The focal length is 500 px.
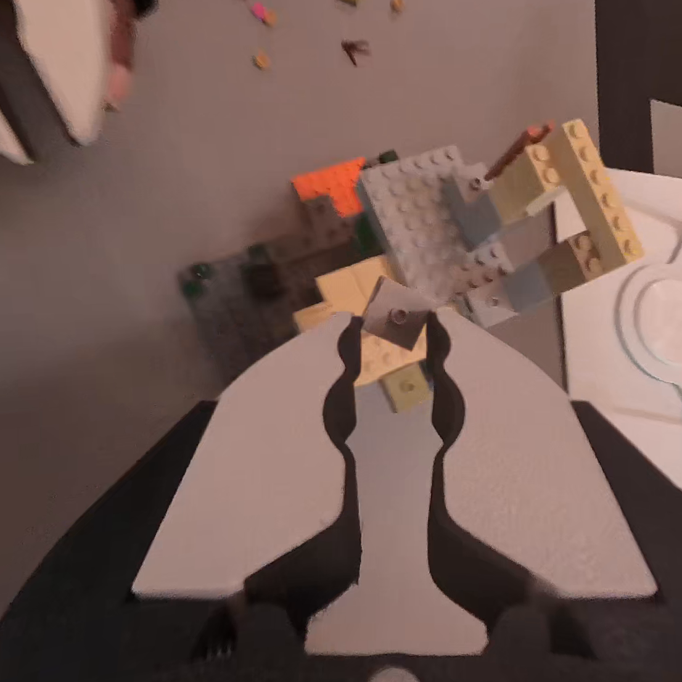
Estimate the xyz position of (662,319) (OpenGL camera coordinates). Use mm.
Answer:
(223, 15, -320)

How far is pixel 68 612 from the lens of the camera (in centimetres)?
6.4

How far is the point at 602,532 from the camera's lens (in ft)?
0.216

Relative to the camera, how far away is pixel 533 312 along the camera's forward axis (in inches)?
12.53

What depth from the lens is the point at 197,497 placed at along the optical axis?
7.8cm

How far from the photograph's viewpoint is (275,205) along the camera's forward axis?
11.89 inches

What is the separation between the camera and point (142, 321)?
0.911ft

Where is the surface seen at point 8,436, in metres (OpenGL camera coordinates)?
(-0.158, -0.046, -0.258)

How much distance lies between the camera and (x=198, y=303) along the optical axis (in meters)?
0.280

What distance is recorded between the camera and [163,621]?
0.203ft

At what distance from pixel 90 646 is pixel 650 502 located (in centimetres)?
7.6

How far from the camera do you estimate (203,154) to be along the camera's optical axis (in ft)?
0.986

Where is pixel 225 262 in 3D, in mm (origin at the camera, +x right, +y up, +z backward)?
(-62, 43, -287)
